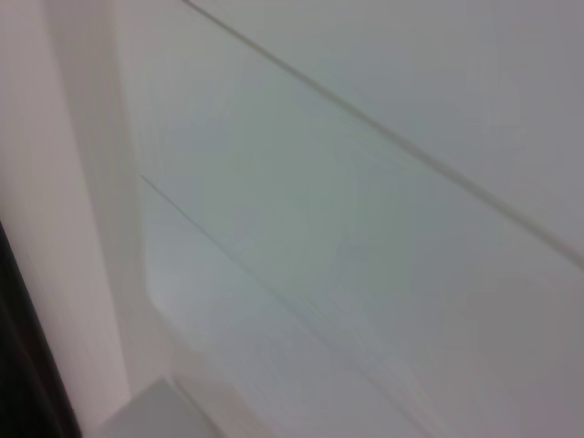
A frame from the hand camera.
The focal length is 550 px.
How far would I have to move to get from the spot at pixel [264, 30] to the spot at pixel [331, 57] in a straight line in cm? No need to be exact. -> roughly 9 centimetres
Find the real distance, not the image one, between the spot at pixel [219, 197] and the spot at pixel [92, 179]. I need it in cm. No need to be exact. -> roughly 41 centimetres
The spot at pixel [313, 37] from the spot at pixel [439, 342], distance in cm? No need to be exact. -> roughly 35 centimetres
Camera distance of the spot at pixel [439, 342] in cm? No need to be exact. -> roughly 61 centimetres
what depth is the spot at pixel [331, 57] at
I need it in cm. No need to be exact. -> roughly 52 centimetres
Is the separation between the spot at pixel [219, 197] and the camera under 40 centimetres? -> nope
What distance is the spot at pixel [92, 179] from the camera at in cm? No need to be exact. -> roughly 107 centimetres
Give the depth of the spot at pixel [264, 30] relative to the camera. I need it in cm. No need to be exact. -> roughly 57 centimetres
